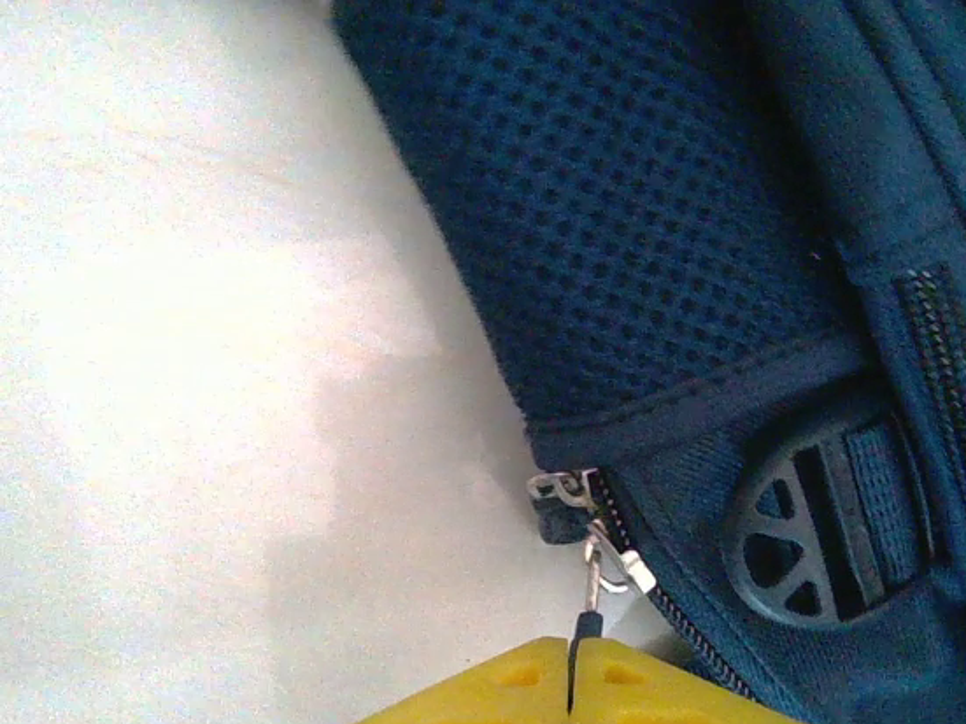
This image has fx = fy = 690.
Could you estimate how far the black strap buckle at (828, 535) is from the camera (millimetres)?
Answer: about 114mm
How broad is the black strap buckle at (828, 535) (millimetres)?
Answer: about 34mm
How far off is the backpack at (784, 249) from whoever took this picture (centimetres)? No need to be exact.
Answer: about 10cm
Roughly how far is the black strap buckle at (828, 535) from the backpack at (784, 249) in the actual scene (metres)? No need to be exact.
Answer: about 0.05m
